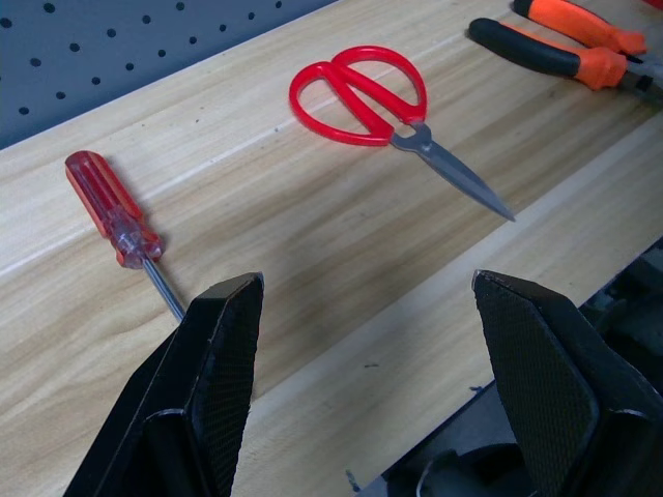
screwdriver (x, y): (x=114, y=213)
